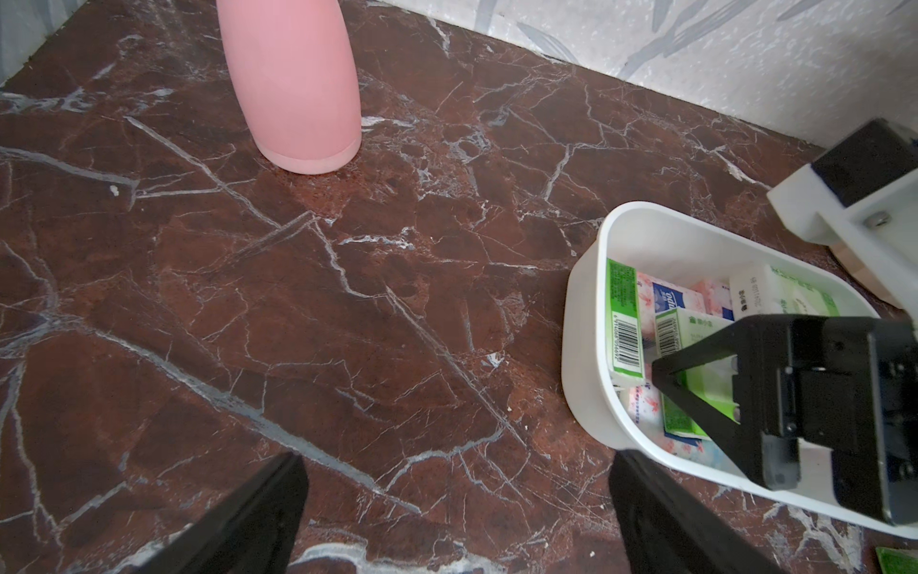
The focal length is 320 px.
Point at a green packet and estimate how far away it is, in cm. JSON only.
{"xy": [623, 321], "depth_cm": 20.1}
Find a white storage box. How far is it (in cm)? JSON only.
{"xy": [671, 246], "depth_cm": 25.7}
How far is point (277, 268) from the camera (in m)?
0.22
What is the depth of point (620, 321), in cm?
20.1
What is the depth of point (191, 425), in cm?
17.7
